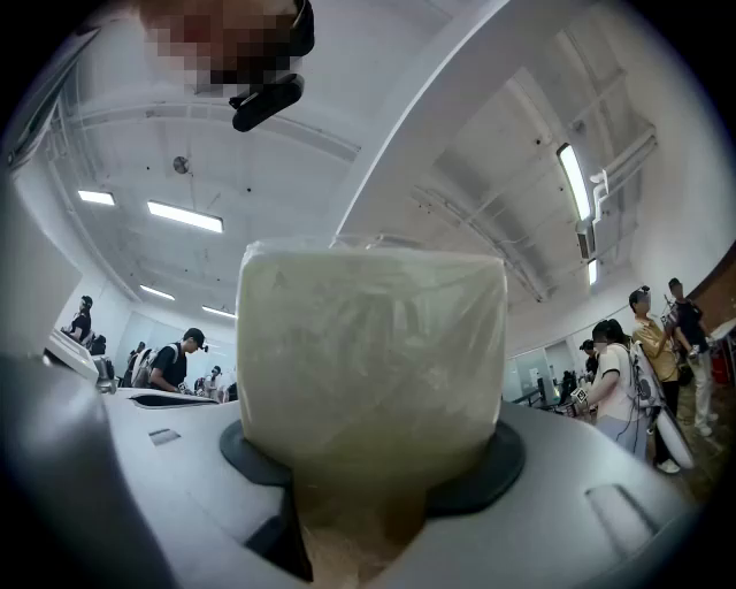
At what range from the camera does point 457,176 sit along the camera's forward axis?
1769mm

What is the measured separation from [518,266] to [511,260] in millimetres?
328

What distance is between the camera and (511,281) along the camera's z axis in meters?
3.522

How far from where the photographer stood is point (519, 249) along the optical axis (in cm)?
262.8

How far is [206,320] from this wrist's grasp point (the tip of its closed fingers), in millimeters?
6326

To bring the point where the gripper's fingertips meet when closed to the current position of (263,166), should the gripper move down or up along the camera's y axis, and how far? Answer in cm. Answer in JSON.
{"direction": "up", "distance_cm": 169.3}

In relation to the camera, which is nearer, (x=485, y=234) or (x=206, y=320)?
(x=485, y=234)

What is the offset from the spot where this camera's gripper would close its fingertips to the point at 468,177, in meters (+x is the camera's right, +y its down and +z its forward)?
(1.269, -1.548, 1.650)

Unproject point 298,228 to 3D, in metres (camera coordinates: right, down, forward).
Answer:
(-1.122, -1.102, 2.589)

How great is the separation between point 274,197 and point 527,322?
270.92 inches

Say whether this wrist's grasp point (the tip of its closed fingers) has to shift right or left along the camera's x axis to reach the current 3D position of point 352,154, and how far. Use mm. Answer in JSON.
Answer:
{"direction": "left", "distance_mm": 167}

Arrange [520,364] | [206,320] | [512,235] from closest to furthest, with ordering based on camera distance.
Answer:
[512,235] < [206,320] < [520,364]

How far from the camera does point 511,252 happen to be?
2.629 metres

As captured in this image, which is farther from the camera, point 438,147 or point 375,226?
point 375,226

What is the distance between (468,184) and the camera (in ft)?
6.004

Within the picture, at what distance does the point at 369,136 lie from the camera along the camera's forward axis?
4.781 ft

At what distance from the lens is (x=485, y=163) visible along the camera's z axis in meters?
1.562

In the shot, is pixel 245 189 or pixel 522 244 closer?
pixel 245 189

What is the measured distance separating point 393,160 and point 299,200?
6.543 feet

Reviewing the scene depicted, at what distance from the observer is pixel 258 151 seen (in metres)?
1.514

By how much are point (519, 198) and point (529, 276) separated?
2130 millimetres

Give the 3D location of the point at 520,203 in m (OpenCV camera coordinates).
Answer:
(2.232, -1.375, 1.882)

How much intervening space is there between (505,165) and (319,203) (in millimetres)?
2509

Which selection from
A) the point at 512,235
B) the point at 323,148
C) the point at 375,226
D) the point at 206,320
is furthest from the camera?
the point at 206,320

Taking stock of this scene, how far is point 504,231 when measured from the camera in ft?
7.746

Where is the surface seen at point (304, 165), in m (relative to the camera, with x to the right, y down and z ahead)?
(-0.778, -1.604, 1.753)

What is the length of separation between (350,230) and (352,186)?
4.263ft
